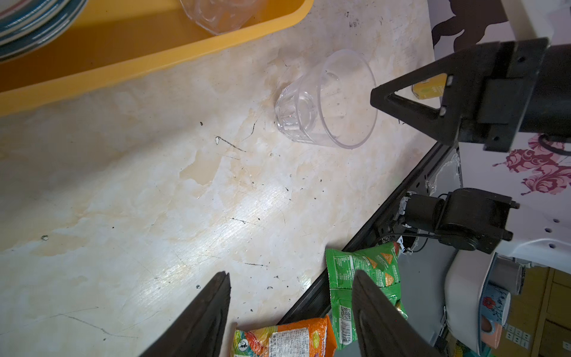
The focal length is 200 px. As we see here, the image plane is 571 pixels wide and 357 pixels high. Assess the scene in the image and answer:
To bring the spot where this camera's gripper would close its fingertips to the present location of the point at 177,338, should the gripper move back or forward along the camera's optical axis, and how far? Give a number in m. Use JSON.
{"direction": "back", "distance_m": 0.036}

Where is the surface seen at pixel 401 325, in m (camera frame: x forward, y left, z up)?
(0.063, -0.036, -0.046)

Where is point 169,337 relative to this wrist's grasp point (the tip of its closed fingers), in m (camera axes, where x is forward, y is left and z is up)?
(-0.035, 0.034, 0.005)

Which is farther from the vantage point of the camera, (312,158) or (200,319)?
(312,158)

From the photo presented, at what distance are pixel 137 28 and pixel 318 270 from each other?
1.097ft

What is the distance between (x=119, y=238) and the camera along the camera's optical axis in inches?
6.70

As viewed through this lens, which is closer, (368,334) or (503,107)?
(368,334)

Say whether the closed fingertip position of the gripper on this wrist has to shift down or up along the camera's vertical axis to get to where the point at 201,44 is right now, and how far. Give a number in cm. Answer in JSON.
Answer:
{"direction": "up", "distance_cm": 12.6}

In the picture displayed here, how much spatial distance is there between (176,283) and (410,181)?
44.8cm

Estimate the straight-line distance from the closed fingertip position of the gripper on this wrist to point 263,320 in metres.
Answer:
0.209

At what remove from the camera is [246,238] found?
23.5 cm

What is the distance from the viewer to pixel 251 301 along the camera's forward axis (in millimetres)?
244

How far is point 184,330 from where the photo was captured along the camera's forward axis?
6.1 centimetres

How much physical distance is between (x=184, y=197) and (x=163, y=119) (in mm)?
70

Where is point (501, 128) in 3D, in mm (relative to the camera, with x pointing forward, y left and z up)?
(138, -148, 27)

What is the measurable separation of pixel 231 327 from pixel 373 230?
0.273m

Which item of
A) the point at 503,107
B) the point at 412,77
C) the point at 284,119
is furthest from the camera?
the point at 284,119

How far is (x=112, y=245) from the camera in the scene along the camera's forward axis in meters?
0.168

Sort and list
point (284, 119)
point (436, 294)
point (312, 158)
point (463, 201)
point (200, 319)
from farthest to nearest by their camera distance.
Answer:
point (436, 294)
point (463, 201)
point (312, 158)
point (284, 119)
point (200, 319)

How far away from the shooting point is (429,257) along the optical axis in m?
0.513

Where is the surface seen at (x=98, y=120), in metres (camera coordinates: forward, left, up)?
(0.157, 0.150, 0.036)

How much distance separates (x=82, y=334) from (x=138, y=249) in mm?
69

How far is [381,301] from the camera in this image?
7.2 centimetres

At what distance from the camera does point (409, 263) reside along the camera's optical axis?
1.491 feet

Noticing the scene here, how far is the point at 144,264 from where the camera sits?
0.181 meters

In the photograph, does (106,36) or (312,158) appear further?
(312,158)

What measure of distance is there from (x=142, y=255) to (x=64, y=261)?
1.92 inches
